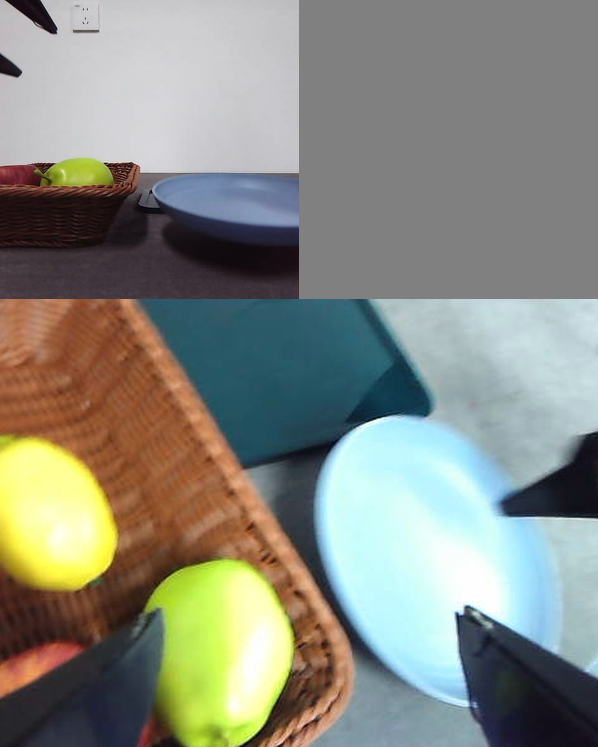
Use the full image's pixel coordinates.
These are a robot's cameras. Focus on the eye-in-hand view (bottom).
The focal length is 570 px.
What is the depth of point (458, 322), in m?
0.630
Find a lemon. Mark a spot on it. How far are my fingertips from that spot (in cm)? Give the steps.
Where the fingertips would meet: at (312, 626), depth ≈ 13.3 cm
Lemon: at (43, 517), depth ≈ 24.6 cm
Ahead = object depth − fingertip depth = 24.6 − 13.3 = 11.3 cm
Right of the fingertips ≈ -11.5 cm
Down from the fingertips ≈ -2.4 cm
Distance = √(ahead² + right² + down²) = √(11.3² + (-11.5)² + (-2.4)²) = 16.3 cm
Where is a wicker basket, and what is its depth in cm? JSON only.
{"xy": [280, 573], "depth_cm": 29.8}
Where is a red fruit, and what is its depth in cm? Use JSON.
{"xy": [7, 675], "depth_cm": 21.0}
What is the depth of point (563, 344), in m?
0.732
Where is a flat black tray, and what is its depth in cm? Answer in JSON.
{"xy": [267, 352], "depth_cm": 45.3}
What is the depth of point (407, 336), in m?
0.568
